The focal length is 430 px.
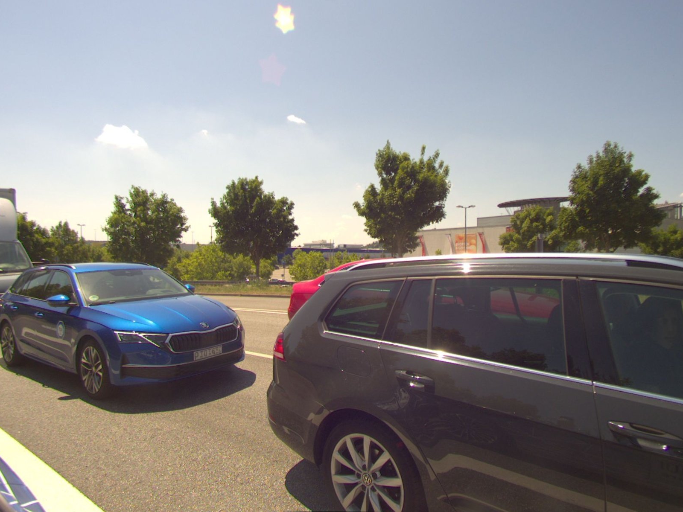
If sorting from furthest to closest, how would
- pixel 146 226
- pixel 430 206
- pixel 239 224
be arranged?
pixel 146 226
pixel 239 224
pixel 430 206

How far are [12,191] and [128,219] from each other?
2894 centimetres

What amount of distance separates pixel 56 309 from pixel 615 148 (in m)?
27.8

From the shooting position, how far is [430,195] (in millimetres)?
24229

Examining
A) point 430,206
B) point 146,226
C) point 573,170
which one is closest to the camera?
point 430,206

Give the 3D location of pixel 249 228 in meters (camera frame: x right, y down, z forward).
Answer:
(-7.52, -2.16, 34.69)

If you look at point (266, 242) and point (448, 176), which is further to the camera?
point (266, 242)

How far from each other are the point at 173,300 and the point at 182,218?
1431 inches

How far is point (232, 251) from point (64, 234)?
32773mm

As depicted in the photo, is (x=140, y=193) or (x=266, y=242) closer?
(x=266, y=242)

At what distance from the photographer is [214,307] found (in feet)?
17.1

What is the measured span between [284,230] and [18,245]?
79.2ft

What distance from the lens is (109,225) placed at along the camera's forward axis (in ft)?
125

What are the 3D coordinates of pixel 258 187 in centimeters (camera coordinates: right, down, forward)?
(-702, -555, 3549)

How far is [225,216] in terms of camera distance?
3306 centimetres

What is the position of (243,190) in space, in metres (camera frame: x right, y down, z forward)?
(-7.85, -5.14, 33.96)

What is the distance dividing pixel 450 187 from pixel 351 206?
596 centimetres

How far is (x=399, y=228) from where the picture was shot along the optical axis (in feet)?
82.7

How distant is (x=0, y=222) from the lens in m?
9.76

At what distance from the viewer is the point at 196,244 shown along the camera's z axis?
189ft

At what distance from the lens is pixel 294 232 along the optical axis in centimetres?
3561

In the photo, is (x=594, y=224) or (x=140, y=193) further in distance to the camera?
(x=140, y=193)

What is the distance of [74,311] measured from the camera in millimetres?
4829
